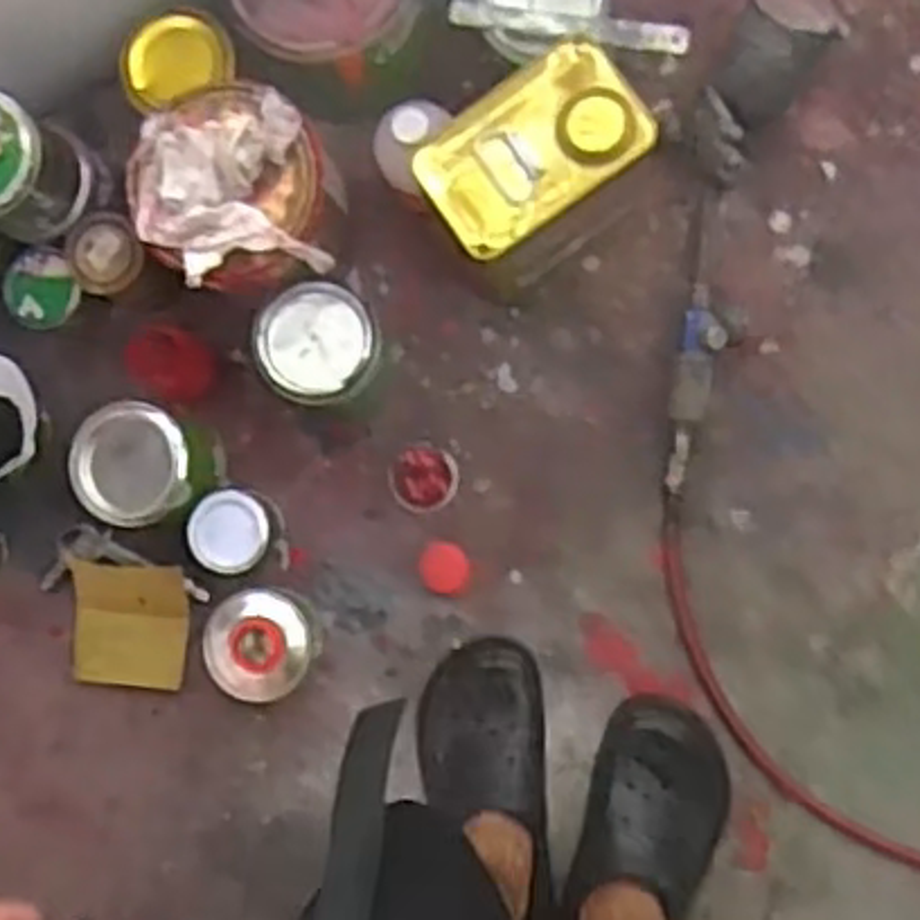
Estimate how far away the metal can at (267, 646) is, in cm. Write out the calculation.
Opposite edges: (259, 587), (259, 704)
Actual size: about 11.1 cm
Size in the image = 704 - 587 = 117 px
Focal length: about 1290 px
Depth = focal length * actual size / size in the image = 1290 * 11.1 / 117 = 122.4 cm
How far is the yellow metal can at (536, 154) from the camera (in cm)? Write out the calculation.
Opposite edges: (452, 246), (643, 102)
Actual size: about 20.5 cm
Size in the image = sqrt((643 - 452)^2 + (246 - 102)^2) = 239 px
Depth = focal length * actual size / size in the image = 1290 * 20.5 / 239 = 110.6 cm
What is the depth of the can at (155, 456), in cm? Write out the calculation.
Opposite edges: (66, 464), (226, 464)
Actual size: about 14.8 cm
Size in the image = 226 - 66 = 160 px
Depth = focal length * actual size / size in the image = 1290 * 14.8 / 160 = 119.3 cm
